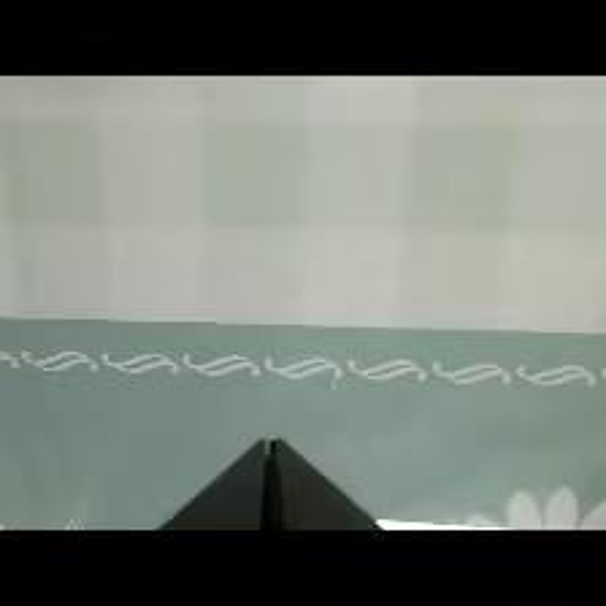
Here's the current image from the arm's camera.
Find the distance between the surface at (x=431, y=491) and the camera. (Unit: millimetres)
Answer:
305 mm
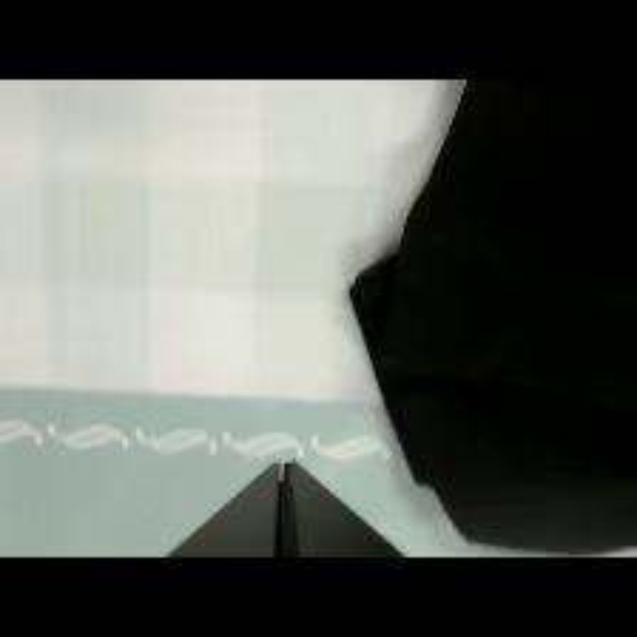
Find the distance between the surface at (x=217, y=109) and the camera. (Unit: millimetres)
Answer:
243 mm
